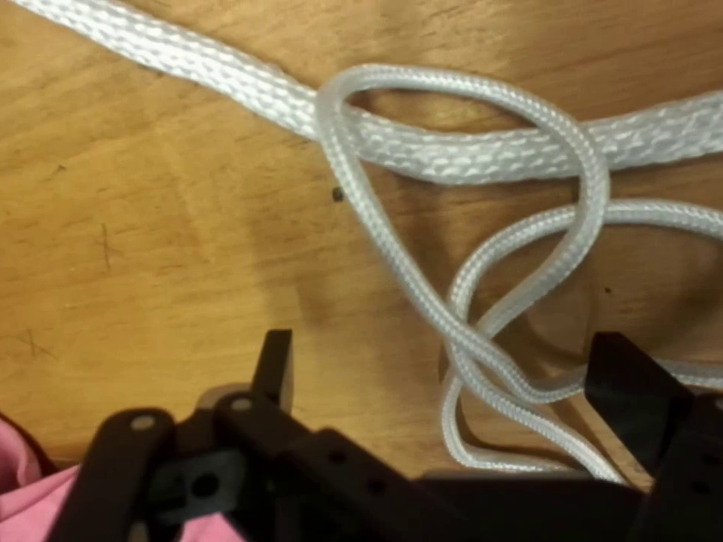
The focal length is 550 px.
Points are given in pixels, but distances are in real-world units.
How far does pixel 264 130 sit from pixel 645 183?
0.350 feet

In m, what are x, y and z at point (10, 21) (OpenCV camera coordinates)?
(-0.112, -0.079, 0.172)

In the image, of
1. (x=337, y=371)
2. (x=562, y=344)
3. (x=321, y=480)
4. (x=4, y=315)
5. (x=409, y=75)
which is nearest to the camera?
(x=321, y=480)

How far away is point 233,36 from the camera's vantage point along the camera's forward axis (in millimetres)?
157

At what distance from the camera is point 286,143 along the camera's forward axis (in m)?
0.166

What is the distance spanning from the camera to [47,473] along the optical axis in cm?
25.7

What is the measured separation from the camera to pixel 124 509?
83 millimetres

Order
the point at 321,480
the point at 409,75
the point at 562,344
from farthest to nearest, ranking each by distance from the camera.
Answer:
the point at 562,344, the point at 409,75, the point at 321,480

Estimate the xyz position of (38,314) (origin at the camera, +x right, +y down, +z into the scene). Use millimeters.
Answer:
(-131, 18, 219)

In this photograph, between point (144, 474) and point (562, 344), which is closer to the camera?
point (144, 474)

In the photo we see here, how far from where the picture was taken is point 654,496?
0.270 feet

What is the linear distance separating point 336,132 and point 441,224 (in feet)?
0.161

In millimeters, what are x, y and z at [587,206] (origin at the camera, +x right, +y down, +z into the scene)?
(56, -16, 139)

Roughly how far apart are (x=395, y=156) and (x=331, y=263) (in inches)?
1.76

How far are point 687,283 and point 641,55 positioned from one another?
0.062m

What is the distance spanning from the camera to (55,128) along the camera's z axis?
0.600 ft

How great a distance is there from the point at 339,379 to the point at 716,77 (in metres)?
0.139

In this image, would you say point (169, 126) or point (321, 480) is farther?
point (169, 126)

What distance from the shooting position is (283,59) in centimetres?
15.7

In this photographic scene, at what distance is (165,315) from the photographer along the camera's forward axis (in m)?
0.203

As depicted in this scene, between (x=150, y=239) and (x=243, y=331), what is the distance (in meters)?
0.046

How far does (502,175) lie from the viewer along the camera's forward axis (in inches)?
5.76

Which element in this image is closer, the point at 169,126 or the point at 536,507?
the point at 536,507
